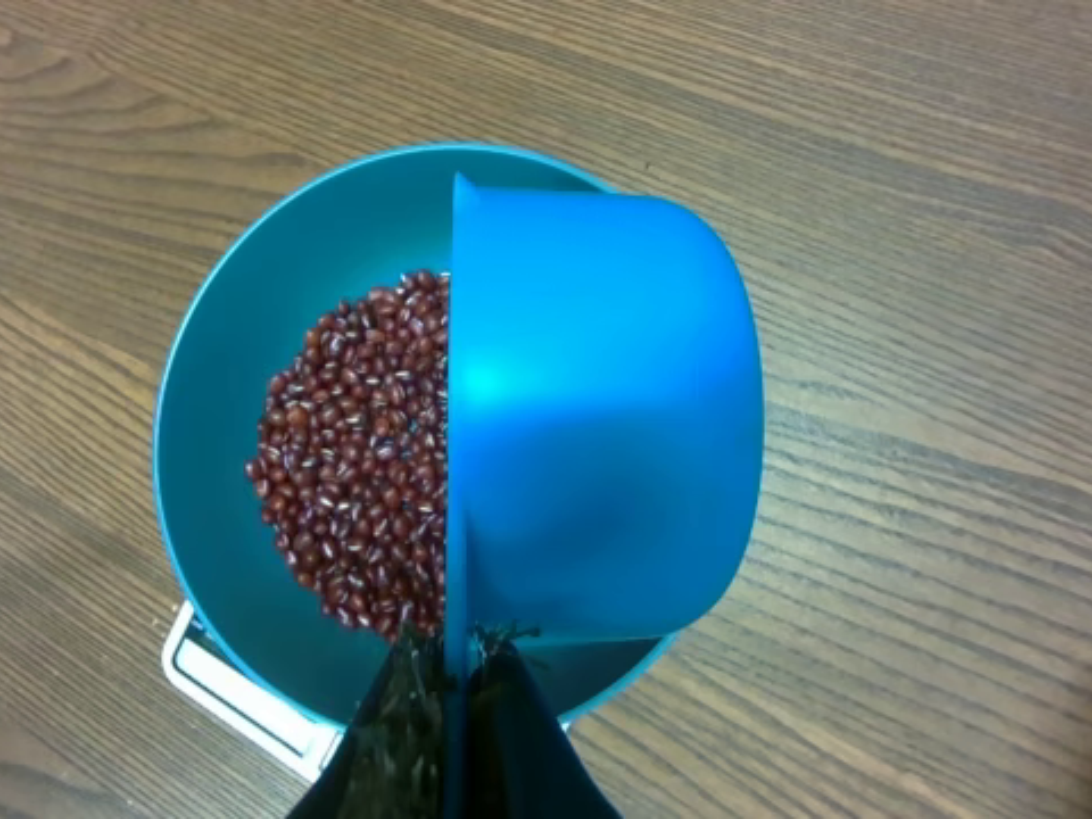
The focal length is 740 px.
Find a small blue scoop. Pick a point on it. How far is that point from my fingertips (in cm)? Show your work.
Where the fingertips would meet: pixel (472, 677), depth ≈ 9.5 cm
Small blue scoop: pixel (604, 340), depth ≈ 10.2 cm
Forward = object depth - fingertip depth = 10.2 - 9.5 = 0.7 cm
Right of the fingertips ≈ 1.8 cm
Down from the fingertips ≈ -4.4 cm
Straight-line distance = √(forward² + right² + down²) = √(0.7² + 1.8² + (-4.4)²) = 4.8 cm
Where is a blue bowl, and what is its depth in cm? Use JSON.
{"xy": [356, 228], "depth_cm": 24.1}
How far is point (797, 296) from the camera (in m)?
0.291
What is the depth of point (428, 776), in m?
0.059
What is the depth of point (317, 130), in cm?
34.1
